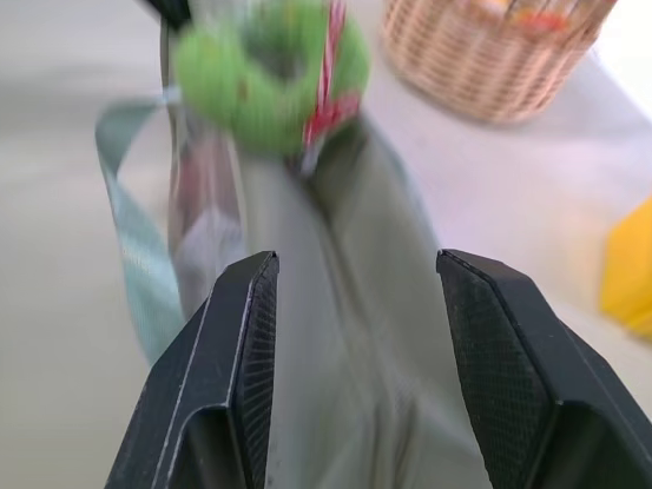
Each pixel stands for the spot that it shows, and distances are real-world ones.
I want to know how far pixel x=504, y=58 is from pixel x=393, y=0. A rough figure will do.
Answer: 113 millimeters.
the depth at pixel x=514, y=477? A rough figure will do.
Answer: 68 millimeters.
How far is pixel x=646, y=297 from where the picture was taken? A rough figure will do.
Answer: 336 millimeters.
what is distance of pixel x=504, y=58 to the camera
A rough figure will do.
Answer: 406 millimeters.
which is nearer, pixel x=456, y=318 or pixel x=393, y=0
Answer: Pixel x=456, y=318.
I want to know how far pixel x=137, y=418 is from pixel x=456, y=318. A rough figure will do.
Answer: 62 millimeters.
How far is pixel x=644, y=344 from pixel x=646, y=297? A rough figure will do.
Answer: 55 millimeters.
Please determine whether pixel x=137, y=418 is closer to the camera than pixel x=644, y=344.
Answer: Yep.
